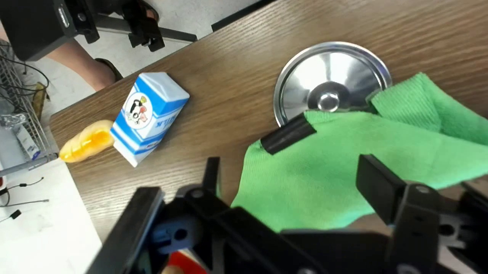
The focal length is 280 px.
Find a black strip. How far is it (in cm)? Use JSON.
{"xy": [297, 129], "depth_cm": 25.4}
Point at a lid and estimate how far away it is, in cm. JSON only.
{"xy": [331, 77], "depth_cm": 24.5}
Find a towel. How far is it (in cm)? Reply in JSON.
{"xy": [424, 135], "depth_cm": 20.7}
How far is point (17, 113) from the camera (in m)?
1.40
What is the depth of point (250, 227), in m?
0.09
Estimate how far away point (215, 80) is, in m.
0.28
